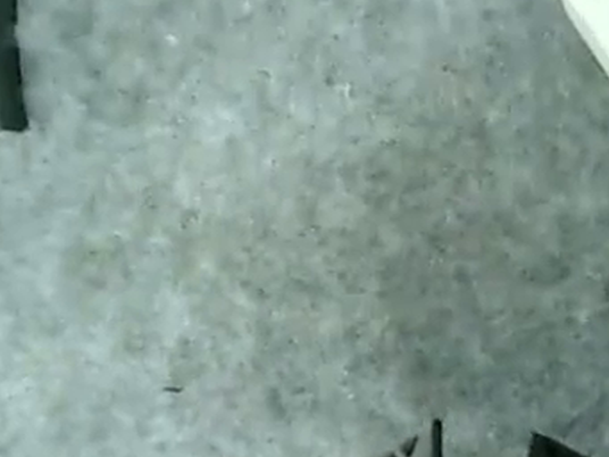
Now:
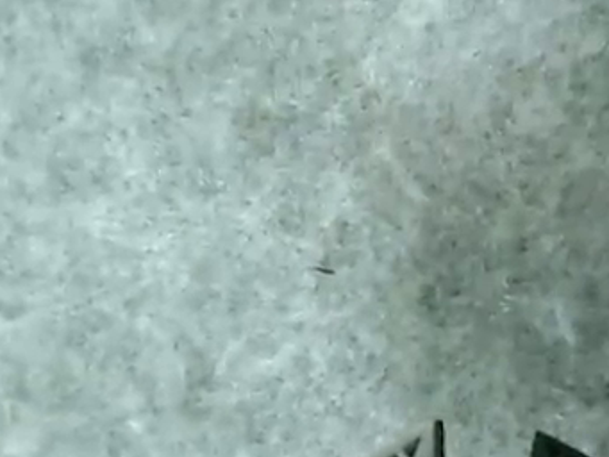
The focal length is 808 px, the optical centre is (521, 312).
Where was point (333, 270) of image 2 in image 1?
[181, 387]
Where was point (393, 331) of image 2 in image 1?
[250, 436]
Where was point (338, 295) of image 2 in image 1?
[192, 409]
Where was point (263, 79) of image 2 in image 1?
[85, 216]
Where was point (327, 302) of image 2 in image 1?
[183, 418]
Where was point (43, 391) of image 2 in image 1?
out of view
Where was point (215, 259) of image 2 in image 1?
[71, 394]
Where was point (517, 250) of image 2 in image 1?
[349, 338]
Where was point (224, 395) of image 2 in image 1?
out of view
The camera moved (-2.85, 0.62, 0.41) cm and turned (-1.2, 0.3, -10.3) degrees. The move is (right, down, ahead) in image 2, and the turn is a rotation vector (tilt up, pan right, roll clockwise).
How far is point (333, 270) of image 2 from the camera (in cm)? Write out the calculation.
In image 1: (181, 387)
Lens distortion: small
With the camera's turn undone = (181, 387) rotated by (1.2, -0.3, 10.3) degrees = (170, 308)
Disparity in x = 170 − 333 = -163 px
Pixels from centre = 170 − 521 = -351 px
Depth = (focal length × move right − pixels from centre × move ahead) ÷ disparity = (808 × (-2.85) − (-351) × 0.41) ÷ (-163) = (-2302.8 − (-143.91)) ÷ (-163) = -2158.89 ÷ (-163) = 13.2 cm
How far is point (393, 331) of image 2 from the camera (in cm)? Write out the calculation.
In image 1: (250, 436)
Lens distortion: small
With the camera's turn undone = (250, 436) rotated by (1.2, -0.3, 10.3) degrees = (230, 368)
Disparity in x = 230 − 393 = -163 px
Pixels from centre = 230 − 521 = -291 px
Depth = (focal length × move right − pixels from centre × move ahead) ÷ disparity = (808 × (-2.85) − (-291) × 0.41) ÷ (-163) = (-2302.8 − (-119.31)) ÷ (-163) = -2183.49 ÷ (-163) = 13.4 cm
